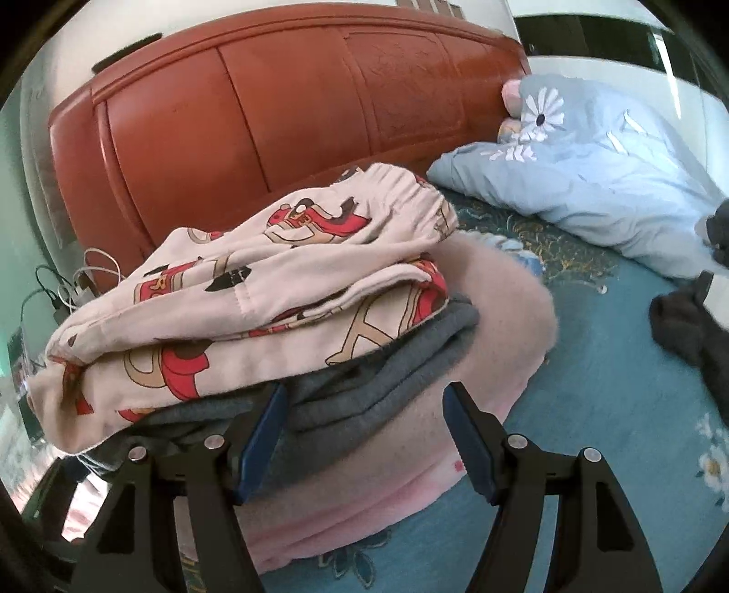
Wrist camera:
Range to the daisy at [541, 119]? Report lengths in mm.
559 mm
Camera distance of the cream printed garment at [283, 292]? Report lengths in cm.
9.7 cm
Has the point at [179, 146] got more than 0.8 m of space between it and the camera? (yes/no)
no
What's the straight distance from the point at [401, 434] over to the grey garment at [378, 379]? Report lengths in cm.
2.6 cm
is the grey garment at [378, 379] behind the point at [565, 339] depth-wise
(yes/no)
no
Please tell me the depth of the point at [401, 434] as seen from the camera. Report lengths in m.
0.110 m
